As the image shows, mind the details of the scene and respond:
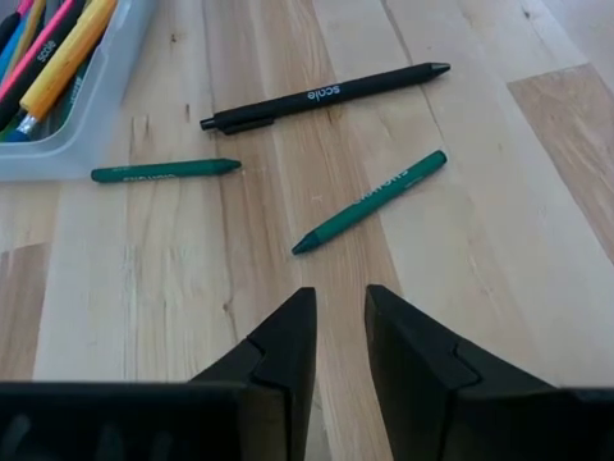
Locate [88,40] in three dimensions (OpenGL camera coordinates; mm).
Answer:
(-144, 126, -273)

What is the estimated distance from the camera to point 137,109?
0.266 meters

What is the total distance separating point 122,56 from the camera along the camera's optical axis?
26.3cm

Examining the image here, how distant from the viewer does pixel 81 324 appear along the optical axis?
199 mm

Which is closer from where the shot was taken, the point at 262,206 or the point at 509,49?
the point at 262,206

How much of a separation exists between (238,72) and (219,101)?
27 mm

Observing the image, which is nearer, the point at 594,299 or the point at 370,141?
the point at 594,299

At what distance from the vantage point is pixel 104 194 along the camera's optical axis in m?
0.237

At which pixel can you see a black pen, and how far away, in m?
[328, 94], 0.237 m

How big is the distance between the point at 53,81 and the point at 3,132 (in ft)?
0.141

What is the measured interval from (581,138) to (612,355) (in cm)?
10.7

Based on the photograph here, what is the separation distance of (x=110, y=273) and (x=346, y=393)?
132 mm

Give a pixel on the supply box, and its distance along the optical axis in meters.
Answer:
(33, 156), 0.214 meters

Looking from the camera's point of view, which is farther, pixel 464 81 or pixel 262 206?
pixel 464 81

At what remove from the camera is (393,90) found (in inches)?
9.50

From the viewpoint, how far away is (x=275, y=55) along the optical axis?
0.892 ft

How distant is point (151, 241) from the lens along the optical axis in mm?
216

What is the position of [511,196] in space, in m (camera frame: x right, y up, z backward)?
(0.097, 0.016, -0.197)

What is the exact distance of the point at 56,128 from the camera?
249 millimetres
